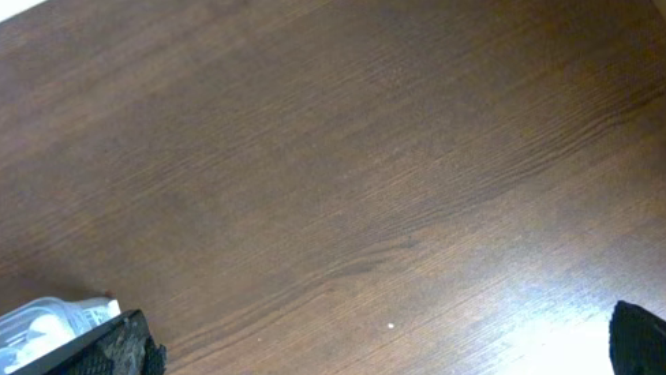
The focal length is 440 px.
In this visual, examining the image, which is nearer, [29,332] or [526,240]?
[29,332]

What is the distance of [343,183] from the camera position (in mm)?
464

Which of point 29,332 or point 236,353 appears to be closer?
point 29,332

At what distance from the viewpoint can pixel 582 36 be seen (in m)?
0.470

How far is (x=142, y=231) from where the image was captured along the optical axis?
0.467 m

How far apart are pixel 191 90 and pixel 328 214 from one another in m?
0.198

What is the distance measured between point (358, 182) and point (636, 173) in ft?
0.985

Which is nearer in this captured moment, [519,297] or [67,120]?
[519,297]

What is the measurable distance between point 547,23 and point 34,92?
564 mm

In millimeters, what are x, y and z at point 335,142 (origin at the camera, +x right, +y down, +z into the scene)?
(3, -48, 469)

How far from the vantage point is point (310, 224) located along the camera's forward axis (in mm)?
461

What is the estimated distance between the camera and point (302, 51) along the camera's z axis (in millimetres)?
481

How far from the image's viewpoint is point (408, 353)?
1.455 ft

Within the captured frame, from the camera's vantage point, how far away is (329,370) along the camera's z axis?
1.460 ft

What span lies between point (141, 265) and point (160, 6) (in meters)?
0.280

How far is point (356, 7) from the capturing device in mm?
484

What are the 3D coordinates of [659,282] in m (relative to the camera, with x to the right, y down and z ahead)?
(0.342, 0.100, 0.440)

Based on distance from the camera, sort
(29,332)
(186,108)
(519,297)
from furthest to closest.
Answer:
(186,108), (519,297), (29,332)

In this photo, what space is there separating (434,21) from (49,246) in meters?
0.468

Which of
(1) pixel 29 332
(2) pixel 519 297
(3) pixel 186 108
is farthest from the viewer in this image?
(3) pixel 186 108

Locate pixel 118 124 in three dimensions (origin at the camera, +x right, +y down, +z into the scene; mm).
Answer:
(-225, -67, 480)

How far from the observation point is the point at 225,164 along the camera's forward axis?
18.53 inches

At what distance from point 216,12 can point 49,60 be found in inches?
7.28
